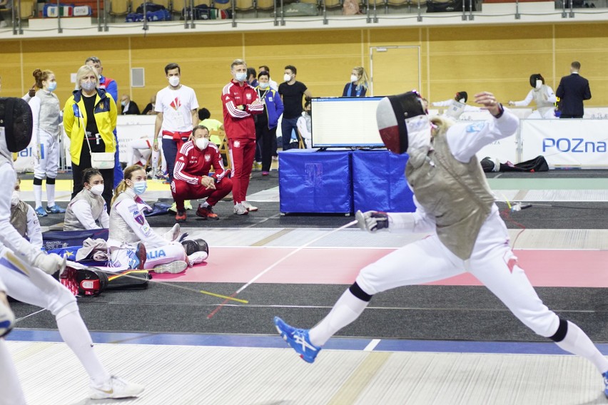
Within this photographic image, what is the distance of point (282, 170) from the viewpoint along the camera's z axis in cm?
889

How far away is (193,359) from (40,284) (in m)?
1.03

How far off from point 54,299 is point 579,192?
8.38m

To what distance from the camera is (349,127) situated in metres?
8.81

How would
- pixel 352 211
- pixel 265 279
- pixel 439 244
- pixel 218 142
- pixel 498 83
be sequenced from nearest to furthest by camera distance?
1. pixel 439 244
2. pixel 265 279
3. pixel 352 211
4. pixel 218 142
5. pixel 498 83

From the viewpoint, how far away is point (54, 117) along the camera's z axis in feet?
32.0

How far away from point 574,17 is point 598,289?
13372 millimetres

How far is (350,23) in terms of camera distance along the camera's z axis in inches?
706

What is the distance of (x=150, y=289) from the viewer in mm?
5695

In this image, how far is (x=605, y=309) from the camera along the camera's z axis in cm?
479

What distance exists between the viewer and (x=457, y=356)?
3.97 m

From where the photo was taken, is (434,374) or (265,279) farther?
(265,279)

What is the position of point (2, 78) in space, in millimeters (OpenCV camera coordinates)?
(-7121, -2924, 19266)

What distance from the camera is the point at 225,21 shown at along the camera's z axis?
1830 cm

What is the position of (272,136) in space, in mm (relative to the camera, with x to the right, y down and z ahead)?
(-513, -1090, 13469)

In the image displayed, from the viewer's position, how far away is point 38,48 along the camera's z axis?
64.1ft

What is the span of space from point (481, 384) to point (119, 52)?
17.1m

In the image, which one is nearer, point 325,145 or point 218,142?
point 325,145

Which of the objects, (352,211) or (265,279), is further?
(352,211)

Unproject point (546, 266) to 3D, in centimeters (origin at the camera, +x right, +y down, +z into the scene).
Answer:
(180, 47, 605)

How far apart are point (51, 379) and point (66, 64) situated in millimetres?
16799

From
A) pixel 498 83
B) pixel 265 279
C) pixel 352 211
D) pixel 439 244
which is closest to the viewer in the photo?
pixel 439 244

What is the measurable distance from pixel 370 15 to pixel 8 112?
15318mm
